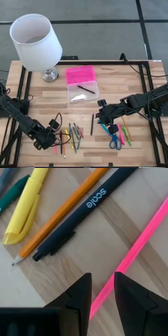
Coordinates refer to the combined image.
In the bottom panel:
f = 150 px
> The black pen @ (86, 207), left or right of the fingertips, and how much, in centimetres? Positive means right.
-1.3
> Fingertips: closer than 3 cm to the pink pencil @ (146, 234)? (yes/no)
No.
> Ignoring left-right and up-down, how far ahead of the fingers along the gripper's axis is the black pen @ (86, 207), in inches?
1.1
